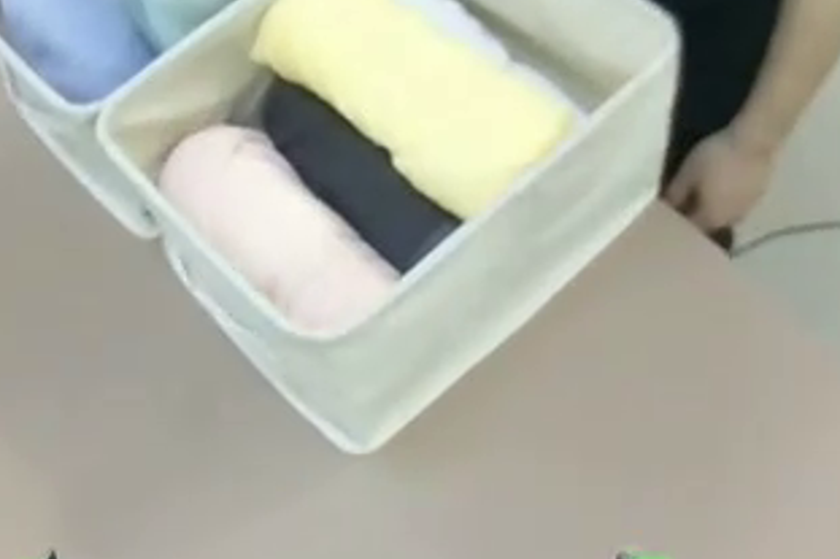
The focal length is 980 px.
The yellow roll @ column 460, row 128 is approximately 75mm in width.
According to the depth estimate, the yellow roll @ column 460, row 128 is 514mm from the camera.
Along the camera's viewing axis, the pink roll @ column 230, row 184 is 591mm out.
